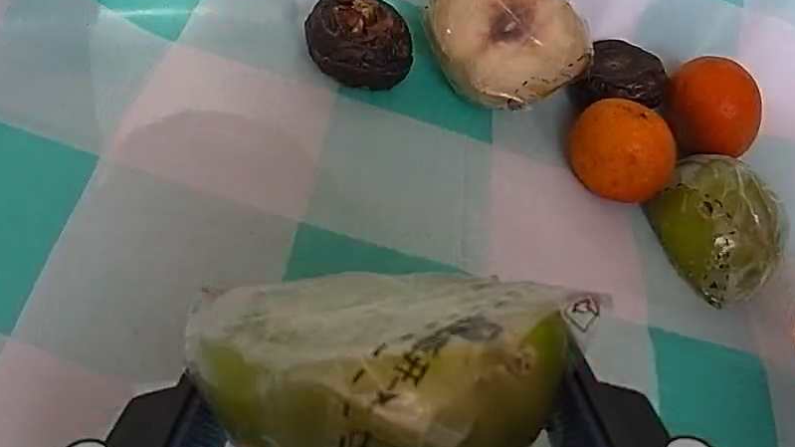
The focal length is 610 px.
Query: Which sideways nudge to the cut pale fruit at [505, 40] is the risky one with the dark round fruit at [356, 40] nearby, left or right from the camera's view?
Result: left
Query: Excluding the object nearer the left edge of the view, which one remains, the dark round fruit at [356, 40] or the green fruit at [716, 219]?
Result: the green fruit
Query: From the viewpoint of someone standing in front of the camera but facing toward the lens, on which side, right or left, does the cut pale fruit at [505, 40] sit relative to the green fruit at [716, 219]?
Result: right
